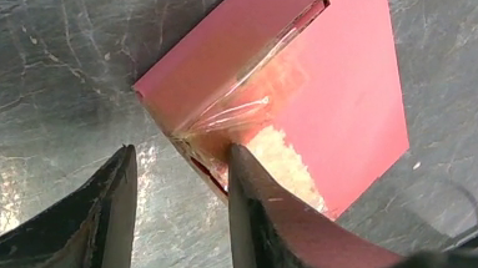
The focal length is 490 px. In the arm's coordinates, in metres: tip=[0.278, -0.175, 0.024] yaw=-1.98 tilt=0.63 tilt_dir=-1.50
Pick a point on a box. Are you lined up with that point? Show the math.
Box: at (286, 74)
Going straight down, the gripper lands at: (179, 158)
Gap right in the picture: about 0.032 m
Gap up in the picture: about 0.024 m
Picture right, in the arm's axes = (cos(yaw), sin(yaw)) = (cos(-1.98), sin(-1.98)) = (-0.398, -0.917)
Picture up, in the arm's axes = (-sin(yaw), cos(yaw)) = (0.917, -0.398)
Move = gap right * picture right + gap up * picture up = 0.032 * (-0.398, -0.917) + 0.024 * (0.917, -0.398) = (0.009, -0.039) m
Target = tip + move = (0.278, -0.175) + (0.009, -0.039) = (0.287, -0.214) m
Distance to move = sqrt(0.009^2 + (-0.039)^2) = 0.040 m
Lined up (within 0.02 m)? 0.040 >= 0.02, so no
